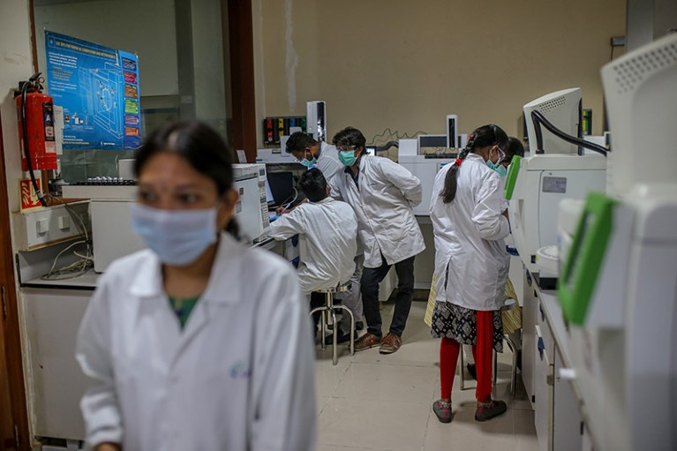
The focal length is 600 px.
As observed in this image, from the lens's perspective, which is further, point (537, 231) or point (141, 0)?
point (141, 0)

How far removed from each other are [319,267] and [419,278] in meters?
1.74

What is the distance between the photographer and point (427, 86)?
5051 mm

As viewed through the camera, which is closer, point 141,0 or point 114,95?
point 114,95

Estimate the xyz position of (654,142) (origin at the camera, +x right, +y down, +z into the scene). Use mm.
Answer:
(669, -176, 1271)

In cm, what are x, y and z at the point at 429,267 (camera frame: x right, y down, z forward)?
(75, 35, 495)

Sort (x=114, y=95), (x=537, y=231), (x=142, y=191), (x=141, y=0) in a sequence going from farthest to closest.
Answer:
1. (x=141, y=0)
2. (x=114, y=95)
3. (x=537, y=231)
4. (x=142, y=191)

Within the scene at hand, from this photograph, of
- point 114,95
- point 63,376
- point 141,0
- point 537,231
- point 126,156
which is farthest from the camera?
point 141,0

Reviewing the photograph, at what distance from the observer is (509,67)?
192 inches

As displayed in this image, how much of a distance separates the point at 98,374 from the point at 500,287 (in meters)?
1.99

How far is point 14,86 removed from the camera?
8.05ft

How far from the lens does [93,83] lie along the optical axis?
2.98 m

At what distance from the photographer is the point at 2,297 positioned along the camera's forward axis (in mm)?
2443

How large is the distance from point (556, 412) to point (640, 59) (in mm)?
1249

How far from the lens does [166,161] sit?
1.05 metres

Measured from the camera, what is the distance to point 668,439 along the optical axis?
96 centimetres

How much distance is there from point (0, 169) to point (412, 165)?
2.90 m

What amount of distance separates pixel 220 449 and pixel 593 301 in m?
0.69

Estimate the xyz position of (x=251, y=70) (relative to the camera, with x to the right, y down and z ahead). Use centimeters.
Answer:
(-75, -134, 516)

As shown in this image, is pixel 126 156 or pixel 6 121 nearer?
pixel 6 121

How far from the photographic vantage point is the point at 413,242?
3.86 meters

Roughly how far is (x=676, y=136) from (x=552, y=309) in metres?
0.73

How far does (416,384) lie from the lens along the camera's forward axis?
330 cm
